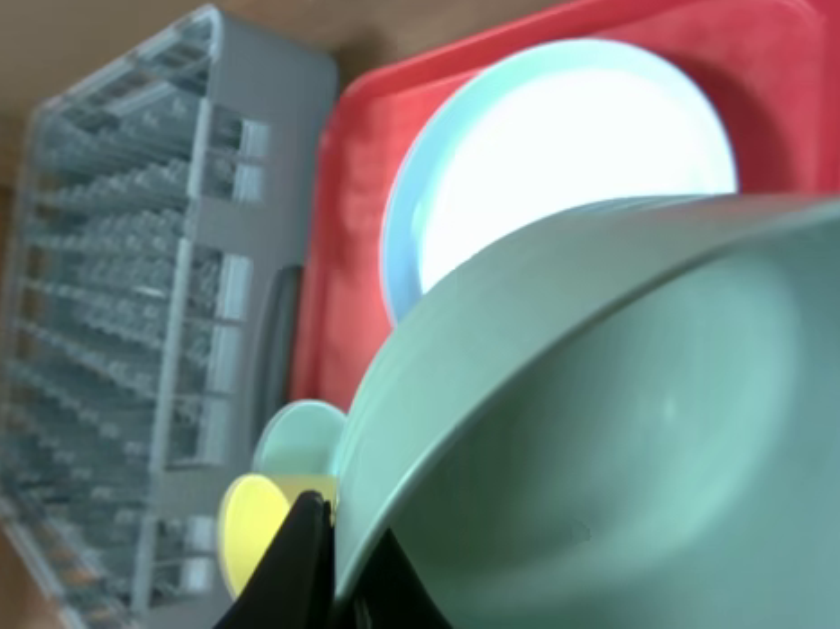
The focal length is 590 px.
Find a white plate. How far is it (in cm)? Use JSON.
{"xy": [581, 126], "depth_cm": 28.3}
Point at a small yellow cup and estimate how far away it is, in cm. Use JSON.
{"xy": [261, 495], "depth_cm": 32.1}
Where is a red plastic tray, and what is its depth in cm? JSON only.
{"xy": [768, 42], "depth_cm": 23.5}
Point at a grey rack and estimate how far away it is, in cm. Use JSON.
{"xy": [157, 245], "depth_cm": 57.0}
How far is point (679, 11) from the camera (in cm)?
26.2
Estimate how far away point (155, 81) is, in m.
0.52
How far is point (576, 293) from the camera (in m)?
0.07
